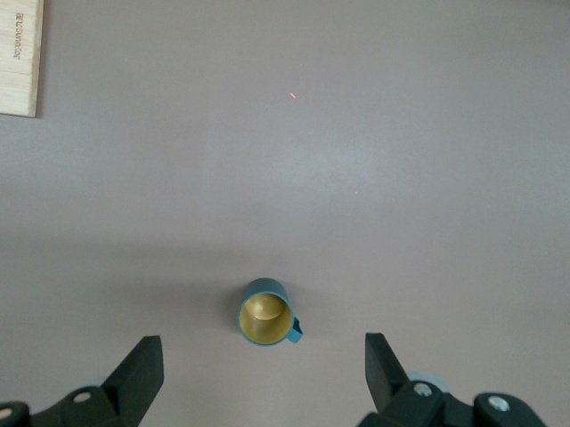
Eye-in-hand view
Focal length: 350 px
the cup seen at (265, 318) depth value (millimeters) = 589
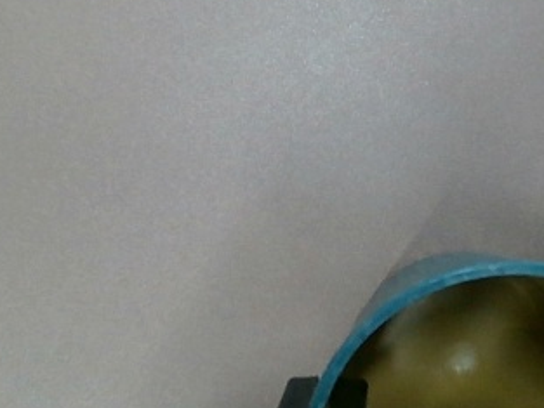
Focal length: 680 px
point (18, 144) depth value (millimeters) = 231
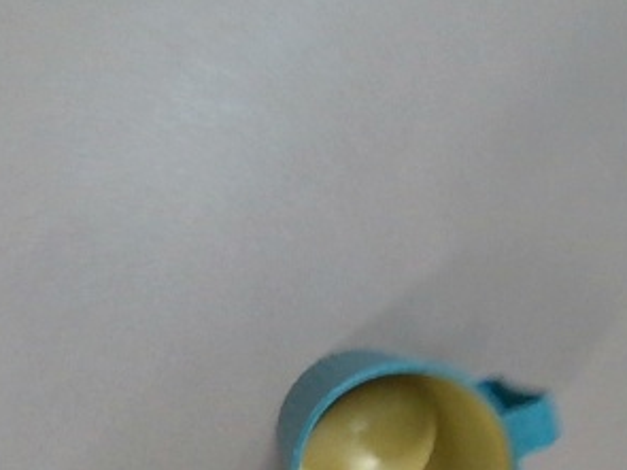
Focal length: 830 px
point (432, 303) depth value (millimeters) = 377
